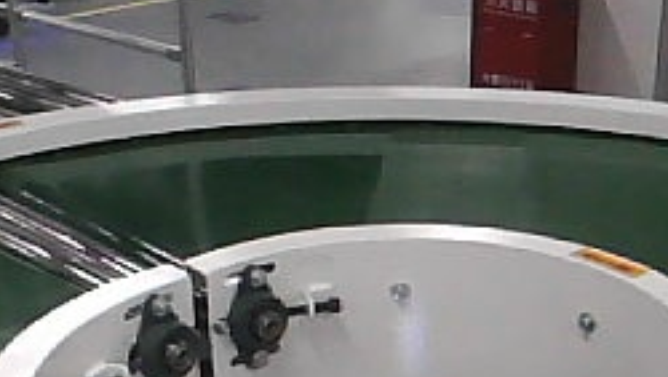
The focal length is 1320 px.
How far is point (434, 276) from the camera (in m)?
1.350
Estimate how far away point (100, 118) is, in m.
1.723
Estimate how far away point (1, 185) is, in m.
1.632
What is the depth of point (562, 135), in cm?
178.6
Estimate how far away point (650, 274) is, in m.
1.240
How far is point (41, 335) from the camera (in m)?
1.120
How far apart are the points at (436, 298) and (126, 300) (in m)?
0.329
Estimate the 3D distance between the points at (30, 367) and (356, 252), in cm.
37.8
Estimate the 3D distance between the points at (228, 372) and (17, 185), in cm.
49.4
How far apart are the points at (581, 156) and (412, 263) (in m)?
0.536
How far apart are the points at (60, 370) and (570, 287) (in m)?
0.494
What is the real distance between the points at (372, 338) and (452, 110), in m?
0.565
